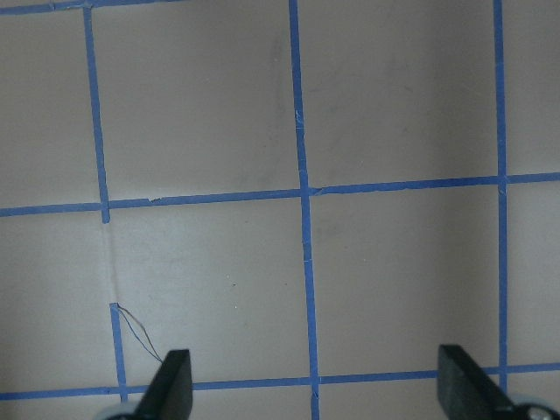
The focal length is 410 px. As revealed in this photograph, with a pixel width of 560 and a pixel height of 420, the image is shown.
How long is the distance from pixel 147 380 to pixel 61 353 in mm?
116

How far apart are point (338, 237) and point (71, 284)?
341 mm

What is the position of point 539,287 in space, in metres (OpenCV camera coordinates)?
(0.319, 0.096, 0.502)

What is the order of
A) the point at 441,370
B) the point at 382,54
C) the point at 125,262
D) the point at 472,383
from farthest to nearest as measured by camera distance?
1. the point at 125,262
2. the point at 382,54
3. the point at 441,370
4. the point at 472,383

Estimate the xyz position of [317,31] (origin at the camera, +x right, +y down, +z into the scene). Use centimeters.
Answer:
(4.1, -20.9, 47.7)

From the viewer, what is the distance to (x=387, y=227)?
498 millimetres

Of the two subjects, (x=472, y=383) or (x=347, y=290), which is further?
(x=347, y=290)

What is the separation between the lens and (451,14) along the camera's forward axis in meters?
0.472

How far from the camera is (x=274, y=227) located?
0.501 metres

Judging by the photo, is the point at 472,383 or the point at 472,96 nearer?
the point at 472,383

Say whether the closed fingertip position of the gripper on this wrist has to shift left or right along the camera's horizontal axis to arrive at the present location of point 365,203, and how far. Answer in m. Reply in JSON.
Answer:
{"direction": "right", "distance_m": 0.090}

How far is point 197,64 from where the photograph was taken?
48.3 cm

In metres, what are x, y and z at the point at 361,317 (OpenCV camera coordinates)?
(0.100, 0.134, 0.510)

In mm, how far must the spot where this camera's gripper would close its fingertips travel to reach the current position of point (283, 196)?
345

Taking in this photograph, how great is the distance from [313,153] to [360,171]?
2.38 inches

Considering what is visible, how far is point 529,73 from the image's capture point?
1.566ft

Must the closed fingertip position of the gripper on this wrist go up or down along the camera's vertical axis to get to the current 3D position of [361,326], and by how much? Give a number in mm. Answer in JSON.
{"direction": "down", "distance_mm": 89}

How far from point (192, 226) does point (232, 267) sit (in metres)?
0.071

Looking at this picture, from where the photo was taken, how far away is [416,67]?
0.479 m

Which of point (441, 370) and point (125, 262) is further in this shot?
point (125, 262)

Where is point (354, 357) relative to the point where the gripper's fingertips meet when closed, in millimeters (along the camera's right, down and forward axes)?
(81, 129, 355)

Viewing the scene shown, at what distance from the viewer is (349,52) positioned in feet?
1.570

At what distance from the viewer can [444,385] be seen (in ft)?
0.459

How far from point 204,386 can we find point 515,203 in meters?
0.451

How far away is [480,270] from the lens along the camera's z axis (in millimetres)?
502

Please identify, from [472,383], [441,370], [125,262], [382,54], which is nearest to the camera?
[472,383]

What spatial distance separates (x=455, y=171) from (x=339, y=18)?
22.7 centimetres
